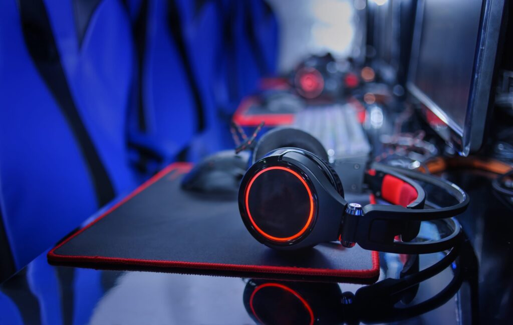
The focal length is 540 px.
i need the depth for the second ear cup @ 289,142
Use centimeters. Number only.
60
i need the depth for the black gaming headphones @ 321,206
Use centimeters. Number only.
48
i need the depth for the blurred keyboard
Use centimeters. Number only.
105
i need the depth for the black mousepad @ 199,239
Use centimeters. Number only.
56
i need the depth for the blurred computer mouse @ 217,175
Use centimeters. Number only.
70
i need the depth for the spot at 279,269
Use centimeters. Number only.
50
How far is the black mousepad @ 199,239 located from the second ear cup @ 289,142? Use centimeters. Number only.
15
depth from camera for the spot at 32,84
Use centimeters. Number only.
74
